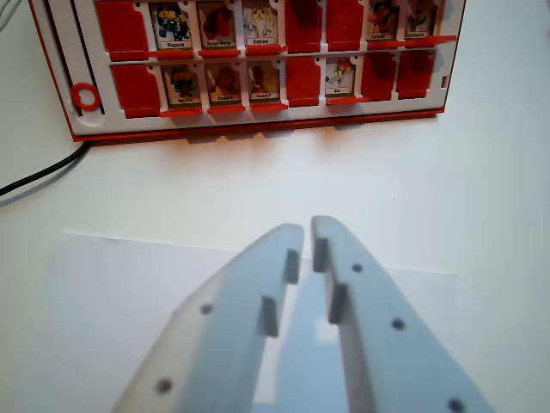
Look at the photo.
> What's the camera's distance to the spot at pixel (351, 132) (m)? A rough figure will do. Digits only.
0.26
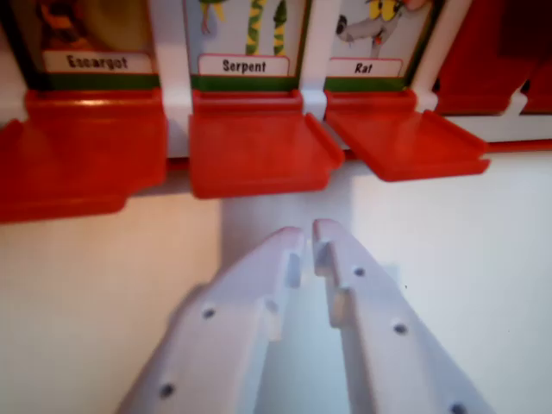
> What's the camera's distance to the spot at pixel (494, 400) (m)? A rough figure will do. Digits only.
0.10
